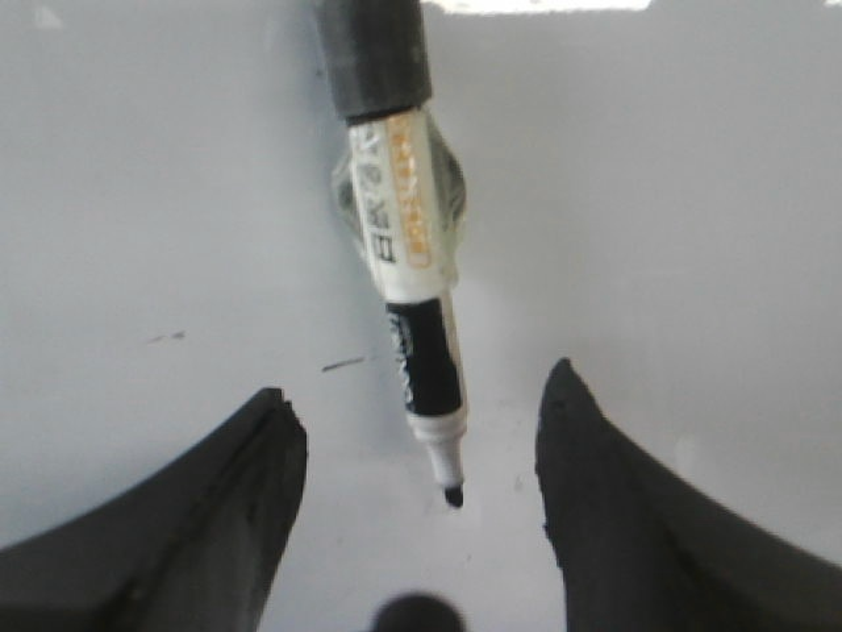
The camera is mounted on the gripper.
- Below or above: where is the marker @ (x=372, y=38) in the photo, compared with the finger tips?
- In the photo, the marker @ (x=372, y=38) is above the finger tips.
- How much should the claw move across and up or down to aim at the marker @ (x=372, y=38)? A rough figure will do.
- Left: 1 centimetre, up: 7 centimetres.
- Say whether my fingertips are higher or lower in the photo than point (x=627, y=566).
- In the photo, the fingertips appear higher than point (x=627, y=566).
